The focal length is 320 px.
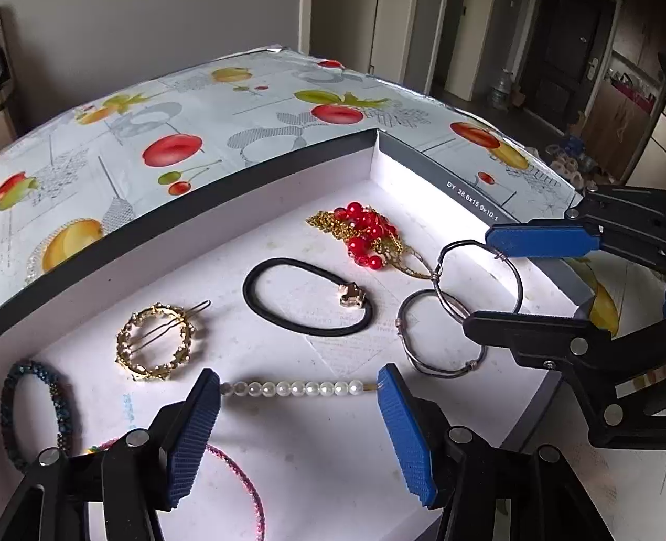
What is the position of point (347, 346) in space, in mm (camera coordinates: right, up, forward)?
(7, -33, 139)

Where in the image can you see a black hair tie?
(306,296)

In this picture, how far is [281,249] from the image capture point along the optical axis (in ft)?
0.56

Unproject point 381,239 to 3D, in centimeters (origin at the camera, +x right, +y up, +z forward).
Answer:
(2.7, 1.7, 17.4)

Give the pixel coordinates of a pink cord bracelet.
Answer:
(243, 525)

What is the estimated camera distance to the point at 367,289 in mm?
161

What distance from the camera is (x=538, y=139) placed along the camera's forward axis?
238.3 centimetres

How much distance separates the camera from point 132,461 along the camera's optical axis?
0.06 m

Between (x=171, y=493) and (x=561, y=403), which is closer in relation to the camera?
(x=171, y=493)

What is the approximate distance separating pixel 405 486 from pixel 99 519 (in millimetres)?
125

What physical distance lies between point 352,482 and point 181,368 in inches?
3.35

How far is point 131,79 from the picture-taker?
91.3cm

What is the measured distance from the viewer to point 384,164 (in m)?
0.21

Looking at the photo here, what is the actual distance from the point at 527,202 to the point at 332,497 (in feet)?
0.88

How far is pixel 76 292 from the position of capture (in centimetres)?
11.7

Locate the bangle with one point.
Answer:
[516, 283]

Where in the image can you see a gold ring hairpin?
(157, 336)

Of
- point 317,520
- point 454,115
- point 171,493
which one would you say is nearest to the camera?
point 171,493

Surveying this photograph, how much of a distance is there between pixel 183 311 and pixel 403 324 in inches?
4.06

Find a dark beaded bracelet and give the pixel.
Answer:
(28, 409)

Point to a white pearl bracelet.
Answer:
(296, 388)

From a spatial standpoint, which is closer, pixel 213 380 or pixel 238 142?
pixel 213 380

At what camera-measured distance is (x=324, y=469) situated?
0.10 meters
